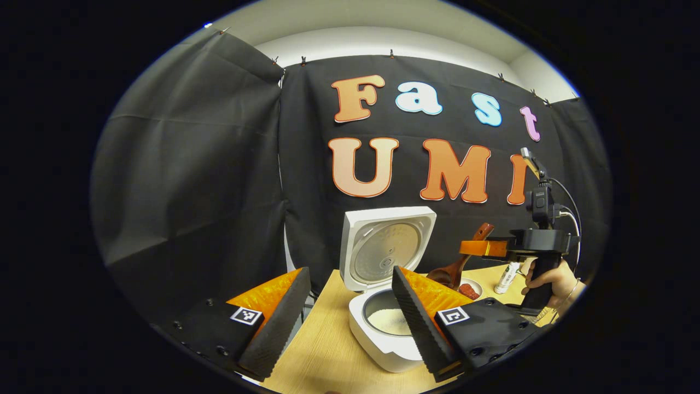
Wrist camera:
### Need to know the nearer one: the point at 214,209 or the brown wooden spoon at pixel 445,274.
The brown wooden spoon at pixel 445,274.

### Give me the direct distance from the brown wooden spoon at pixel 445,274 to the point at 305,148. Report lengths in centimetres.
82.4 centimetres.

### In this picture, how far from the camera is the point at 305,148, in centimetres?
82.7 centimetres.

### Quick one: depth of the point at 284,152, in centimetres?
82.7 centimetres.

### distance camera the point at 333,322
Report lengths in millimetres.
402 millimetres.

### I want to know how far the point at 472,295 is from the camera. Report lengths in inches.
17.6 inches.

